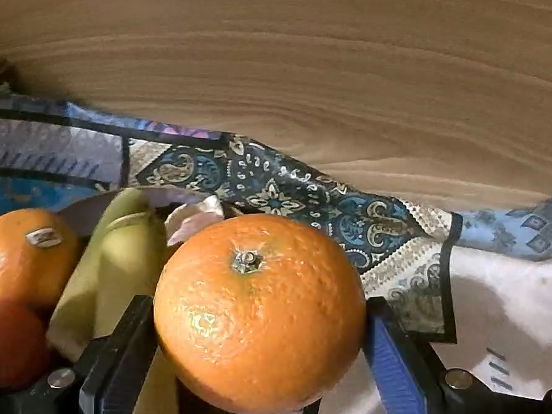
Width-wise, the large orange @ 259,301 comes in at 5.7 cm.
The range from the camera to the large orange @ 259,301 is 9.4 cm.
